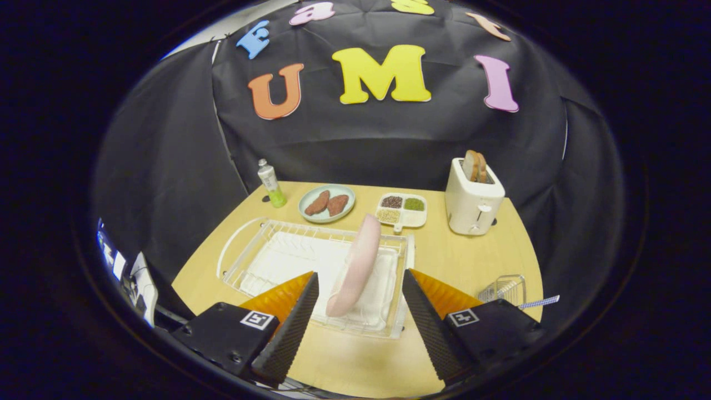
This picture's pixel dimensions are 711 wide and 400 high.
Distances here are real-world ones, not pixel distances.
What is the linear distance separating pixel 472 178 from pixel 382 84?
1.642ft

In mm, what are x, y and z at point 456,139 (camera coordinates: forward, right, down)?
(592, 382, -295)

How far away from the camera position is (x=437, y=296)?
0.318 ft

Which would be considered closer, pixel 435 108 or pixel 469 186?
pixel 469 186

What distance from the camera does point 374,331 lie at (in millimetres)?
258

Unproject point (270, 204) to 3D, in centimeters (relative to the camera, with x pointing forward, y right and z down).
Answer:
(68.9, -38.1, -0.2)

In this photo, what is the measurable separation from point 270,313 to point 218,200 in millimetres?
1019

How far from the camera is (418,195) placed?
63.7 centimetres

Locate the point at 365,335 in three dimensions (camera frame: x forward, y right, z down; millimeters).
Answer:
(251, 9, 286)

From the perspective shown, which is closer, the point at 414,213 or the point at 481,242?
the point at 481,242

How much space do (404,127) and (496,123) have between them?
0.404m

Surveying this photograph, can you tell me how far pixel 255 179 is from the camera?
2.998 ft

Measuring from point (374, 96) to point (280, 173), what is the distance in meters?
0.644

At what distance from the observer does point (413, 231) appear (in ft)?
1.645

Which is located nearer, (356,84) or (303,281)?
(303,281)

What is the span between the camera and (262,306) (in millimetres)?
80

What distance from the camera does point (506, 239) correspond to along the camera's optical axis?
1.327ft

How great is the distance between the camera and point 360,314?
29.2 centimetres

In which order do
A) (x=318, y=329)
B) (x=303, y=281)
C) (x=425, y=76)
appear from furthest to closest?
(x=425, y=76) → (x=318, y=329) → (x=303, y=281)

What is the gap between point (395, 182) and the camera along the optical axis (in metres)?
0.786

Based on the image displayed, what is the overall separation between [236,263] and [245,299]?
0.111m

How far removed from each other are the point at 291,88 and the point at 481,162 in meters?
0.789

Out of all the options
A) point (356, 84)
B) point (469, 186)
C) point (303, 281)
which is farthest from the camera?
point (356, 84)
